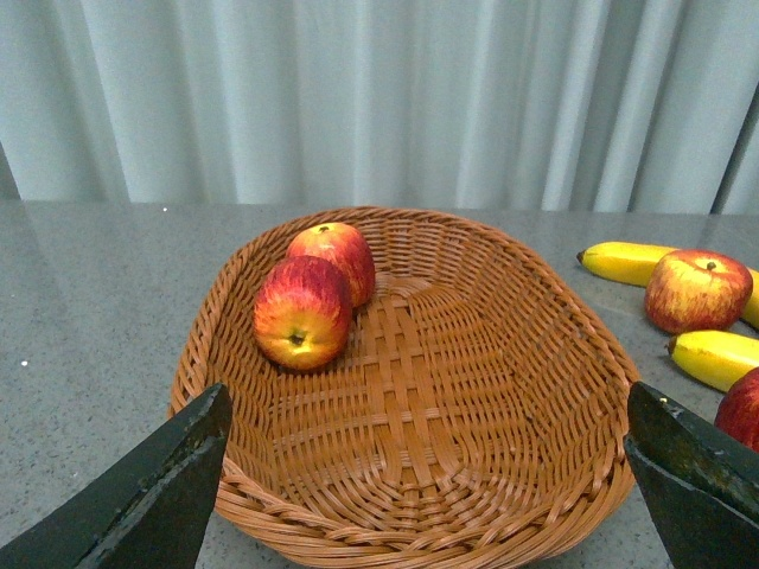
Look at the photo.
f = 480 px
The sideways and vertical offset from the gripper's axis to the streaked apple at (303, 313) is 6 centimeters left and 9 centimeters down.
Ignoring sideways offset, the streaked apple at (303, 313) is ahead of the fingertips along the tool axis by 17 centimeters.
